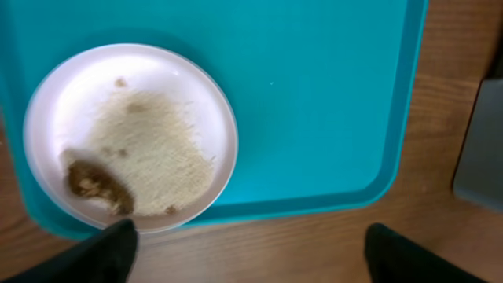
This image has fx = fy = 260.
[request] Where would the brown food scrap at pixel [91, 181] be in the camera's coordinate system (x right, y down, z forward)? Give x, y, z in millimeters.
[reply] (-150, 37, 236)
